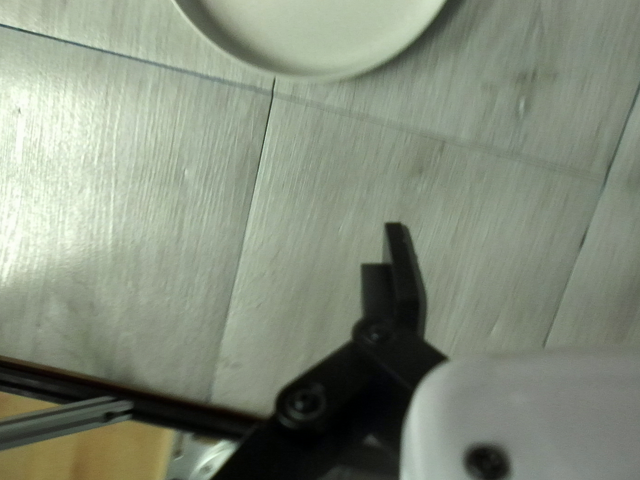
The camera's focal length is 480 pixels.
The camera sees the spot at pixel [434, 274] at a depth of 44.4 cm.
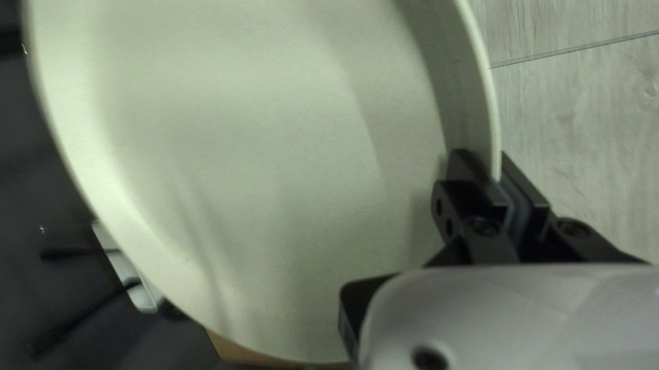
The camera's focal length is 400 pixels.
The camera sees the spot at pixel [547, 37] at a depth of 36.9 cm.
